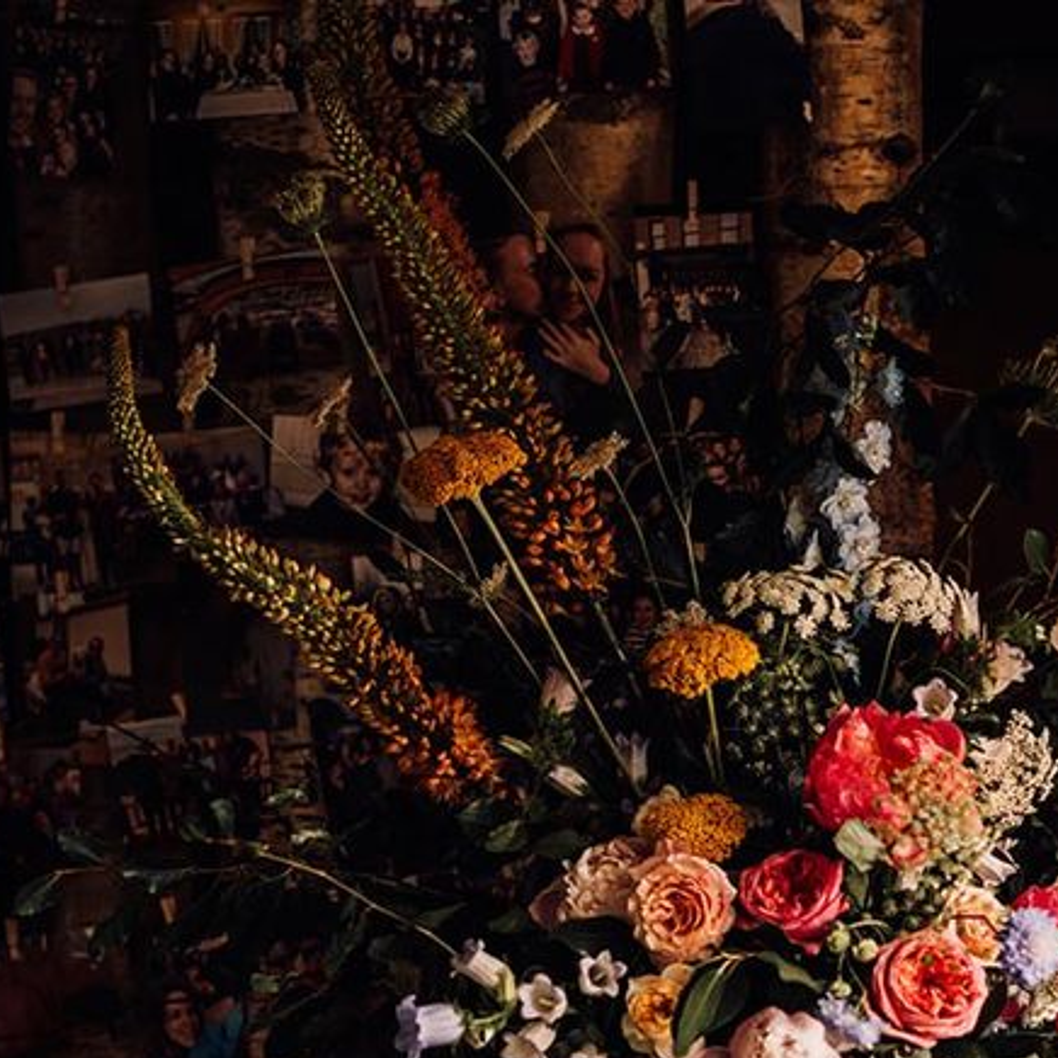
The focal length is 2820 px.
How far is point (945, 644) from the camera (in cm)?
179.1
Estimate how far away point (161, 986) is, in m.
2.313
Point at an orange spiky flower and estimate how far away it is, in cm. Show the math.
Position in the image: (314, 622)
Opposite edges: (110, 408), (488, 787)
Size in the image = √((488 - 110)² + (787 - 408)²) = 535 px
Real size ≈ 33.4 cm
Depth = focal length × real size / size in the image = 2820 × 33.4 / 535 = 176.1 cm
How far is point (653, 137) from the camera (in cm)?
223.9
